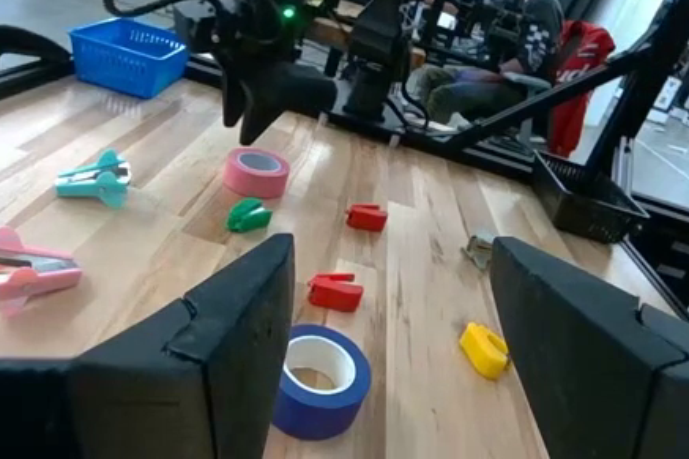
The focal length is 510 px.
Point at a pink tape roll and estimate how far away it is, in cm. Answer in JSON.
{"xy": [256, 172], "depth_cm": 49.9}
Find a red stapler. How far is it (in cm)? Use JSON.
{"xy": [336, 294], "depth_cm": 38.6}
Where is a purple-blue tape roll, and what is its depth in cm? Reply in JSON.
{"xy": [314, 412], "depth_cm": 27.3}
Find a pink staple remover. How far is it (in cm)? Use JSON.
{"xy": [24, 272], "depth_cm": 30.4}
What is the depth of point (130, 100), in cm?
64.4
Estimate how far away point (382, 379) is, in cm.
33.9
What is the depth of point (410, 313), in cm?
41.4
